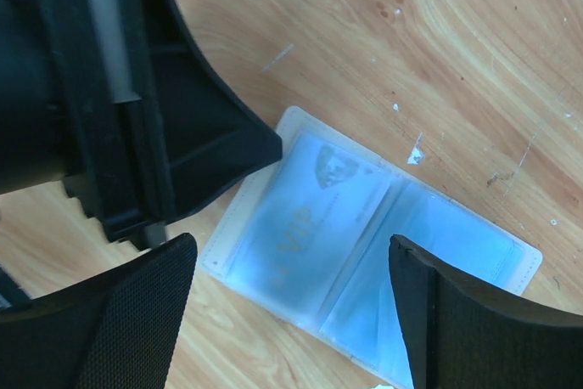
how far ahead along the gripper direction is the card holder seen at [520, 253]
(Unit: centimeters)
I'd say 2.2 centimeters.

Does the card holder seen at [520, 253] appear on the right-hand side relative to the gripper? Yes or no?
Yes

